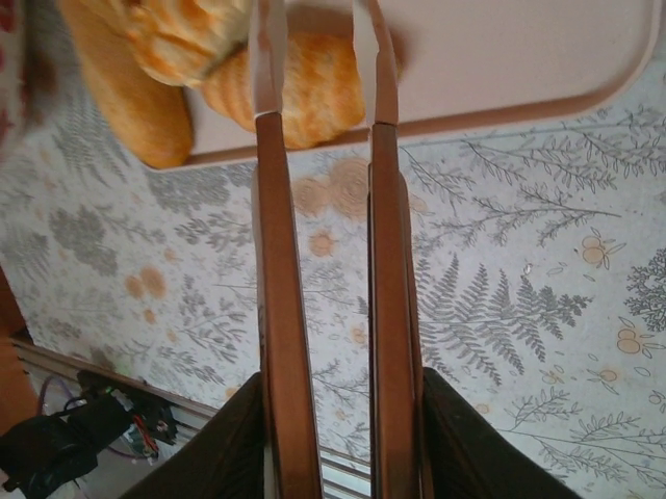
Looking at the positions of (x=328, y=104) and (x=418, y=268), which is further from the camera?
(x=418, y=268)

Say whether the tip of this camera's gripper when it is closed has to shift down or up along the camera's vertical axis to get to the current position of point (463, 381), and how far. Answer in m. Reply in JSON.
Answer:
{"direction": "down", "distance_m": 0.062}

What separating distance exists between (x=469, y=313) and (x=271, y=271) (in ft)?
0.73

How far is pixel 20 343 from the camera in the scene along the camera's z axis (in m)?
0.71

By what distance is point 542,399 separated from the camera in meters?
0.27

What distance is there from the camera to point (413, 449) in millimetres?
75

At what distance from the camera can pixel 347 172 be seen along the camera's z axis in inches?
11.18

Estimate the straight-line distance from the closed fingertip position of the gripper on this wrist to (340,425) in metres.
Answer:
0.31

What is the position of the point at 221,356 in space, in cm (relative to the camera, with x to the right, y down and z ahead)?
(-12.2, 11.1, 43.5)

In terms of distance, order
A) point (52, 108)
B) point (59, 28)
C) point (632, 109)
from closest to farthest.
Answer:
point (632, 109)
point (59, 28)
point (52, 108)

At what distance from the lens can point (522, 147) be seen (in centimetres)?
22.6

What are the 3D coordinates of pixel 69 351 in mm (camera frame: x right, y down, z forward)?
(-416, 154, 628)

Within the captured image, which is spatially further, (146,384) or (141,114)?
(146,384)

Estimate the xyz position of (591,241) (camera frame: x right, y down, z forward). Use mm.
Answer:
(144, -7, 226)

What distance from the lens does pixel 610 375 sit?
246mm

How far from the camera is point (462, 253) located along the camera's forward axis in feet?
0.87

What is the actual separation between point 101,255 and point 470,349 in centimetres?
42.7

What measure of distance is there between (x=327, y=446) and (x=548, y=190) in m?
0.32

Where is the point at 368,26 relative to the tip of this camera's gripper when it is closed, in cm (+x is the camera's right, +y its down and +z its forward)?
(0.8, -9.9, 2.3)

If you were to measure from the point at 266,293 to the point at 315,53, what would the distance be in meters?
0.18

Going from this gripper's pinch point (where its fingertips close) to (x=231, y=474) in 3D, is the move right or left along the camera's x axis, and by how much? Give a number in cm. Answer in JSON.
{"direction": "left", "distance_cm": 1.7}

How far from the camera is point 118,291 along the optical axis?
0.49 meters

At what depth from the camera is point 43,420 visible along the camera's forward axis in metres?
0.48

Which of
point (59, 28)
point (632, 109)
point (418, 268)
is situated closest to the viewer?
point (632, 109)

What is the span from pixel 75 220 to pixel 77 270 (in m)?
0.08

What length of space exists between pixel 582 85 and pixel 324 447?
370 mm

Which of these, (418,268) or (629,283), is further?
(418,268)
